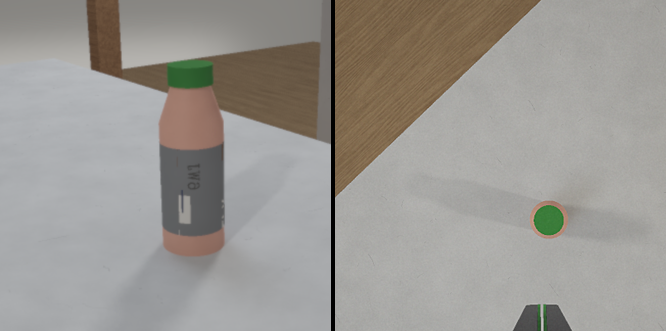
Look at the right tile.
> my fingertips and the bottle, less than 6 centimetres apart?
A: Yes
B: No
B: No
